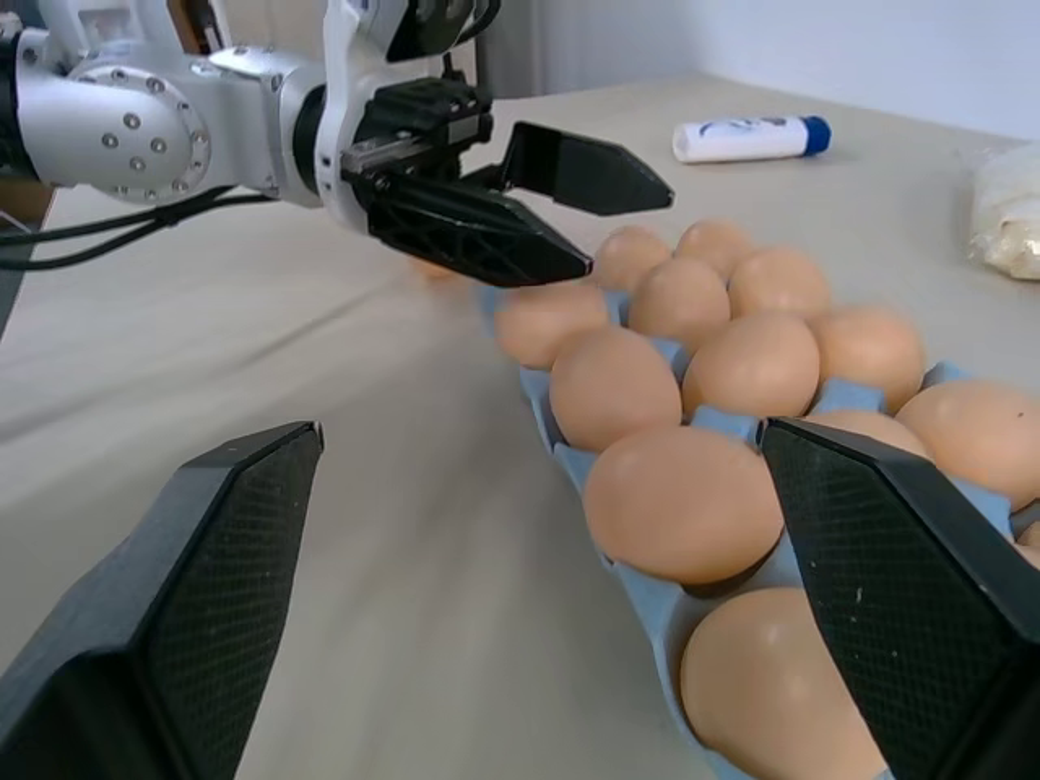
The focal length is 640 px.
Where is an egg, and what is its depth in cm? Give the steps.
Pixel: (680, 499)
Edge pixels: (662, 430), (701, 583)
Size in pixels = sqrt((701 - 662)^2 + (583 - 430)^2) = 158 px
Real size: about 3.9 cm
Distance = focal length * real size / size in pixels = 640 * 3.9 / 158 = 15.8 cm
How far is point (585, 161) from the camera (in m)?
0.269
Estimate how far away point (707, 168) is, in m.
0.505
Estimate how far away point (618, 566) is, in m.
0.157
